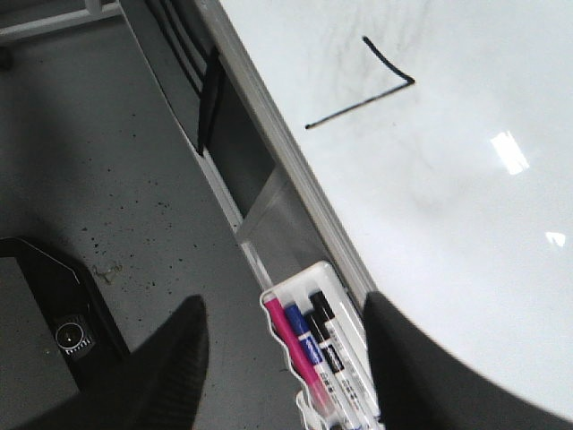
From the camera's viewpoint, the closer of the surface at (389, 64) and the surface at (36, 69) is the surface at (389, 64).
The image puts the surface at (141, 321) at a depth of 103.1cm.
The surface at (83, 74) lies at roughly 118.8cm from the camera.
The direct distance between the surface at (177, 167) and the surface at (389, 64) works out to 95.4cm.
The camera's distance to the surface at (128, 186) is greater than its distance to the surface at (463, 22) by 86.5cm.
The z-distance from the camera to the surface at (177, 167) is 116.7cm.
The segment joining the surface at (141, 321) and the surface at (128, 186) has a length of 33.8cm.
